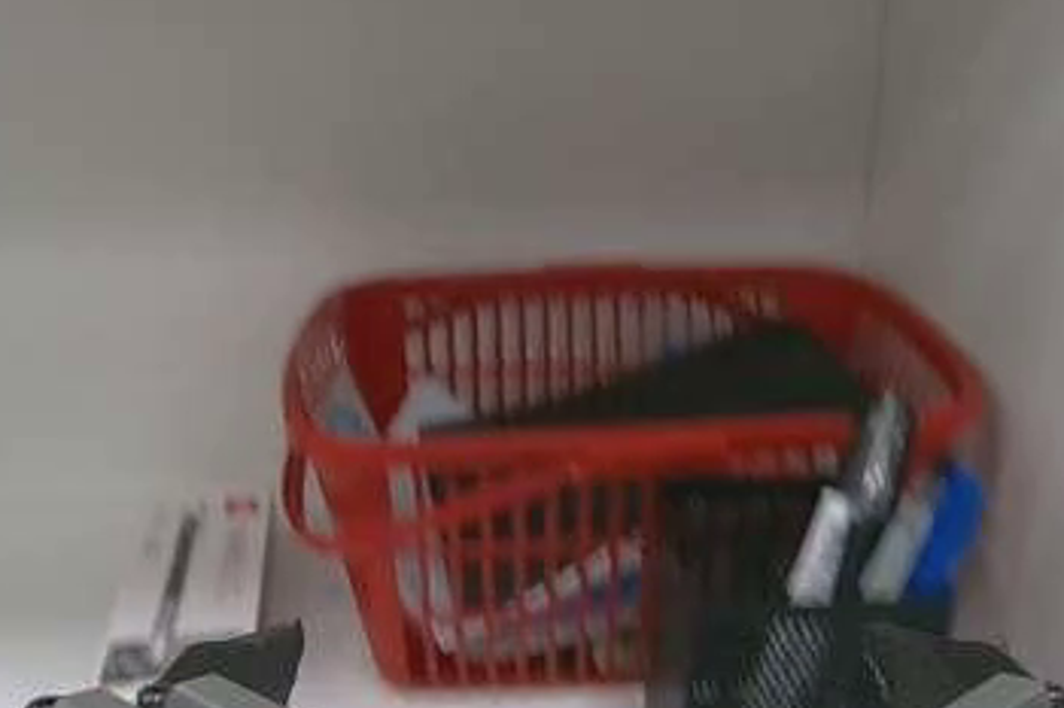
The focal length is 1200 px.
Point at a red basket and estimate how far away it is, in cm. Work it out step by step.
Location: (494, 545)
Edges: (283, 481), (934, 467)
Span in the image = sqrt((934 - 283)^2 + (481 - 467)^2) = 651 px
True span ≈ 23.3 cm
Depth = focal length * true span / span in the image = 1200 * 23.3 / 651 = 42.9 cm
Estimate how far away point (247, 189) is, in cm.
53.3
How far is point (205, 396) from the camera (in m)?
0.57
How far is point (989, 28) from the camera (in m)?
0.42
